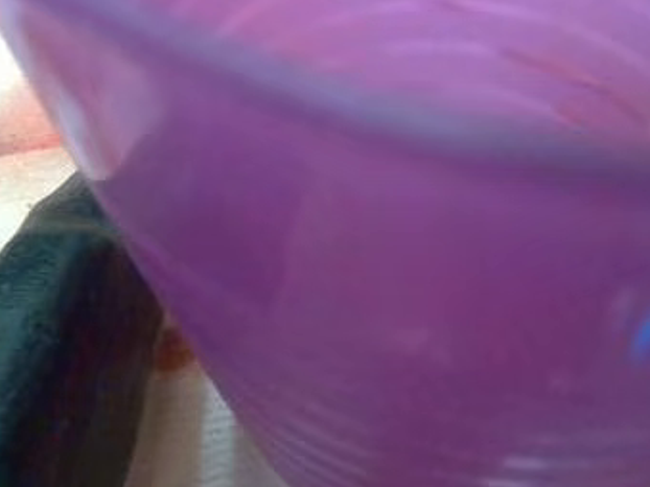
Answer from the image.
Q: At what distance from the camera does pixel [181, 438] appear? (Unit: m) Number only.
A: 0.094
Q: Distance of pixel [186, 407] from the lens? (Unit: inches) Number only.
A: 3.7
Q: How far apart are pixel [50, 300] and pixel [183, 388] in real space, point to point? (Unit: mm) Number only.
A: 31
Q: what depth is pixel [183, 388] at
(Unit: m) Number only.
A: 0.096
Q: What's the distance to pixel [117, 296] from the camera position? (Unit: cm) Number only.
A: 8.4
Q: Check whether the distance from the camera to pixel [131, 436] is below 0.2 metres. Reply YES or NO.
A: YES
